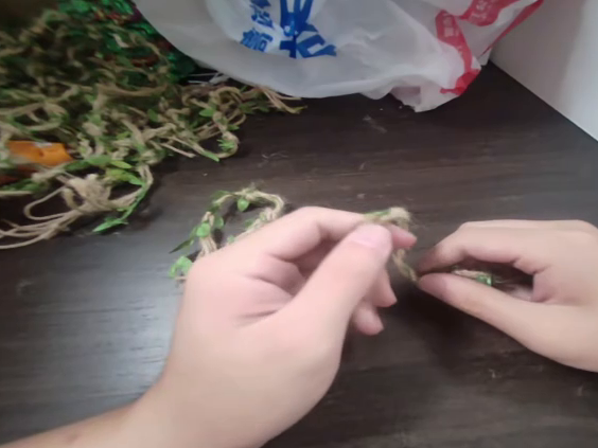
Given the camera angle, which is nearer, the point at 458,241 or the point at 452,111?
the point at 458,241

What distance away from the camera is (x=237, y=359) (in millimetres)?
109

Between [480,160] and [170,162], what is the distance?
0.26 m

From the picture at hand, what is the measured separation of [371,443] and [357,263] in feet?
0.38

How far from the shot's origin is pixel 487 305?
0.14 meters

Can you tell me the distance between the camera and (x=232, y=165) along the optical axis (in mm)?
307

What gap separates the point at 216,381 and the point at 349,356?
0.294 feet

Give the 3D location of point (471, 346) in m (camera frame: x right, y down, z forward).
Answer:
(0.092, 0.088, 0.162)

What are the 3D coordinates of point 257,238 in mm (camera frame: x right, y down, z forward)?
(-14, 7, 131)

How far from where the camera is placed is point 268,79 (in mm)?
333

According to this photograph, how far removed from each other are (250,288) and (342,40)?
28.1 centimetres

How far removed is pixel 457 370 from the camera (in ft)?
0.51

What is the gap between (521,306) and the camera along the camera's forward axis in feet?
0.41

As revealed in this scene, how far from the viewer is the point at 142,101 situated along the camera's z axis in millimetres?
348

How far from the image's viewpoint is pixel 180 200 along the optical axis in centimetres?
28.6

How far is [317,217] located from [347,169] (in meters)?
0.16

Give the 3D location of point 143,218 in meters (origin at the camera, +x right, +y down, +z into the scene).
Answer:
(-0.108, -0.004, 0.279)

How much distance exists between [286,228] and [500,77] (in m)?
0.38

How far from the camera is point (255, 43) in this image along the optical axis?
0.28 metres
